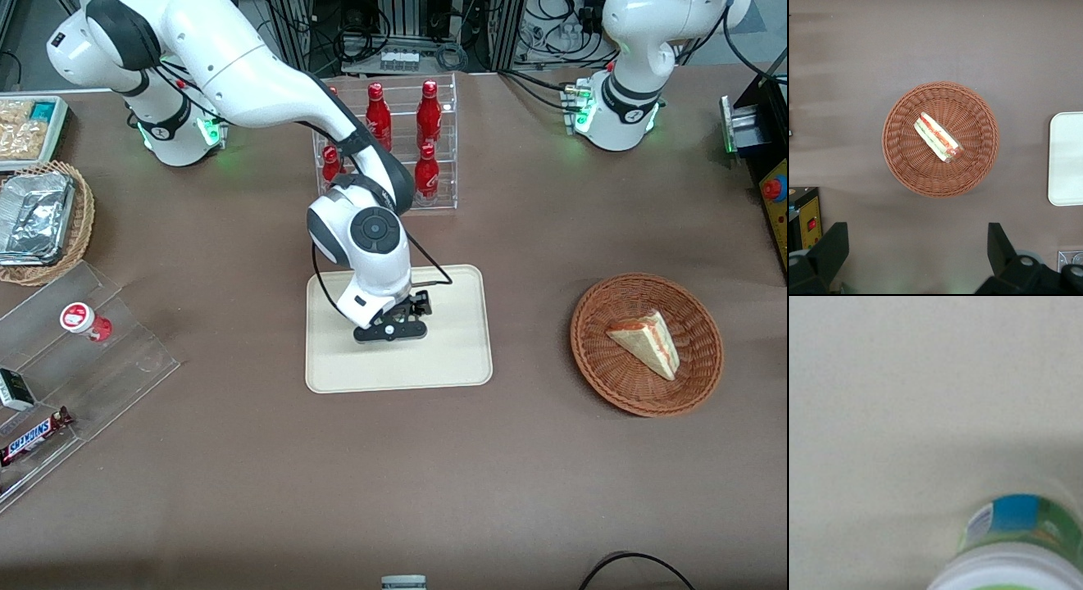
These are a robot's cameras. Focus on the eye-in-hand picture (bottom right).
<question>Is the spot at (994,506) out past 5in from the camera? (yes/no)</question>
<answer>yes</answer>
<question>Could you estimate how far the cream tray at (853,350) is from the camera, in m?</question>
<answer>0.231m</answer>
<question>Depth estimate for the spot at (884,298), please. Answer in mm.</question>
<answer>225mm</answer>
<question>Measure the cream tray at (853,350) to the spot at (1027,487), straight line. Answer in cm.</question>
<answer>8.9cm</answer>
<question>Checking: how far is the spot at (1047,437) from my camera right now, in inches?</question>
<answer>8.7in</answer>
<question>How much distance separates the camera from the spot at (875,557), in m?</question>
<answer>0.243m</answer>
